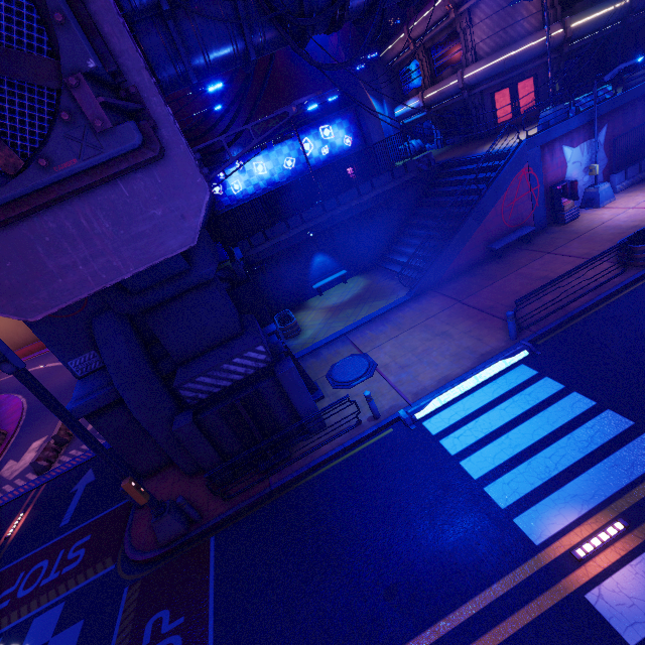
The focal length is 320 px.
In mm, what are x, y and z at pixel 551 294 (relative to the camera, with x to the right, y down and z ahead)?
(8765, -1059, 12328)

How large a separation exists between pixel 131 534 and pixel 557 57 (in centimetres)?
3344

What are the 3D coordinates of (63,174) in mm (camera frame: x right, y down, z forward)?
(-3538, -2021, 4414)

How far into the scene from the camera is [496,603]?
582 cm

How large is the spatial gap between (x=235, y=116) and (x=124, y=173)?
852 cm

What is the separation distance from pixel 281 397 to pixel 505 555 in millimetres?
6649

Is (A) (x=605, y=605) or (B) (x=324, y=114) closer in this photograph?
(A) (x=605, y=605)

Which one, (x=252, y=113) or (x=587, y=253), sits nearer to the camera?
(x=252, y=113)

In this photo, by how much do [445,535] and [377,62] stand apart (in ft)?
118

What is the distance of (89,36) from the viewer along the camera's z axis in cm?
418

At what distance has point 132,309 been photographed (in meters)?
8.66

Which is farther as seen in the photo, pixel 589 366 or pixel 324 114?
pixel 324 114

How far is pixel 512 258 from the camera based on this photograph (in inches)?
626

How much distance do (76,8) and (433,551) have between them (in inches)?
424

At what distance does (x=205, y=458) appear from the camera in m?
9.99

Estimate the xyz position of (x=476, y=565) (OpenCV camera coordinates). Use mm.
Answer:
(3046, 4823, 6391)

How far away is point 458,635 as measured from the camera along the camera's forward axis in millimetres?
5664

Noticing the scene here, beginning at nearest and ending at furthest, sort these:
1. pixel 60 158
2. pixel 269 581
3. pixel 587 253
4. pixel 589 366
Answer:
pixel 60 158 < pixel 269 581 < pixel 589 366 < pixel 587 253

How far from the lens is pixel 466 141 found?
26094 millimetres

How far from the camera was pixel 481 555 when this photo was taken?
6.50m

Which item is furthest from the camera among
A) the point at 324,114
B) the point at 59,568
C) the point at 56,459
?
the point at 324,114

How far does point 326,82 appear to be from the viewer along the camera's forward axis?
78.7 ft

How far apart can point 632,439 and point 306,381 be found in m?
9.17
